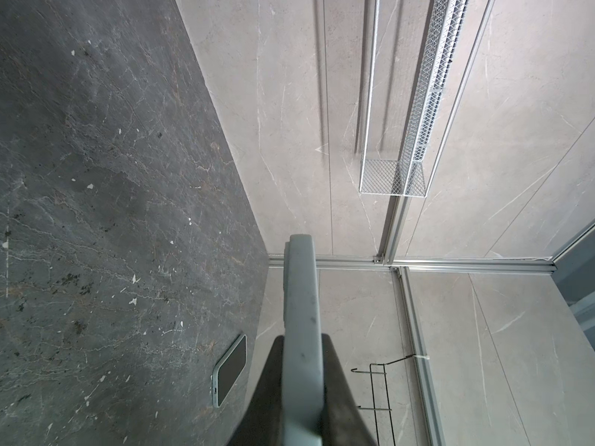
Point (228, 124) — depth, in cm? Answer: 54.3 cm.
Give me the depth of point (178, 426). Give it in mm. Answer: 396 mm.
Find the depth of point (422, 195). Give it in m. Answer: 0.475 m.
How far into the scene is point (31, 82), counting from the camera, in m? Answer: 0.199 m.
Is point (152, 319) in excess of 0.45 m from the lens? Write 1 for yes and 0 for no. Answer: 0
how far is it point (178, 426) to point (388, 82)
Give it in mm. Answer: 641 mm.
